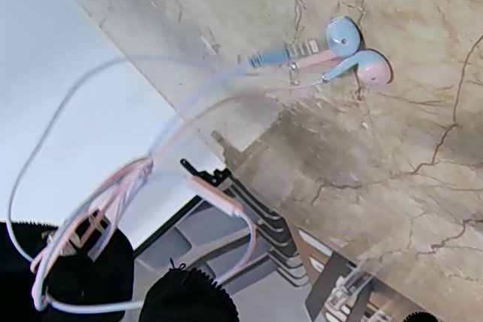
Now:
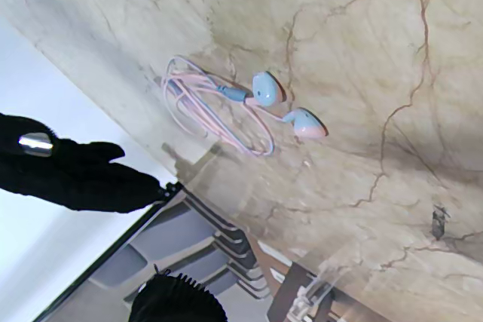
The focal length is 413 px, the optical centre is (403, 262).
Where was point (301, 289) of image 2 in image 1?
[340, 278]
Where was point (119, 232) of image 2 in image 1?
[167, 215]
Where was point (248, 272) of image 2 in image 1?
[288, 260]
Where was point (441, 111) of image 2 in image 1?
out of view
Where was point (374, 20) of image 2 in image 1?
out of view
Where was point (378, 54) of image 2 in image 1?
out of view
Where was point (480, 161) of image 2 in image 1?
out of view
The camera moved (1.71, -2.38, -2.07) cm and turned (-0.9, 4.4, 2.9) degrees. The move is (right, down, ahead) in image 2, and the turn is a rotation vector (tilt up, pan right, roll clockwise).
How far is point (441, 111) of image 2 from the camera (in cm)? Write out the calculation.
Same point in image 1: out of view, so can't triangulate
Depth ≈ 15.4 cm
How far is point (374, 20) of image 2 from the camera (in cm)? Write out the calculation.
Same point in image 1: out of view, so can't triangulate
Depth ≈ 13.7 cm
